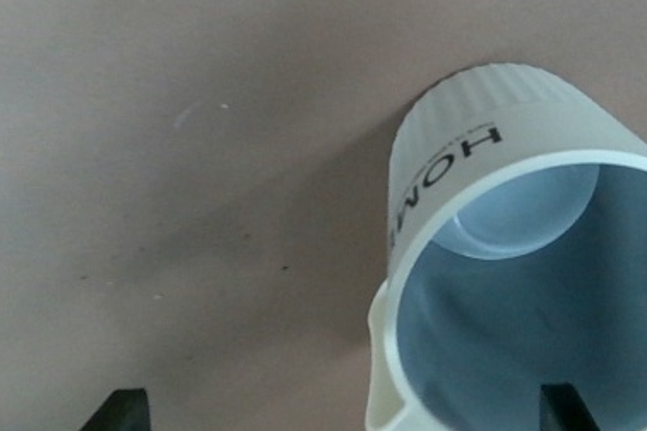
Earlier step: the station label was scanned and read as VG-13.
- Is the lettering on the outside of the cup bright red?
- No, it's dark, nearly black.
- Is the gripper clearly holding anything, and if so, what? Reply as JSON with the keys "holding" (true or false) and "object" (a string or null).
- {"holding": false, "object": null}
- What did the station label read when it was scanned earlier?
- VG-13
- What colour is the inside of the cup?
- Greyish blue
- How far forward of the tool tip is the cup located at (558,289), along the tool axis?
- 53 mm
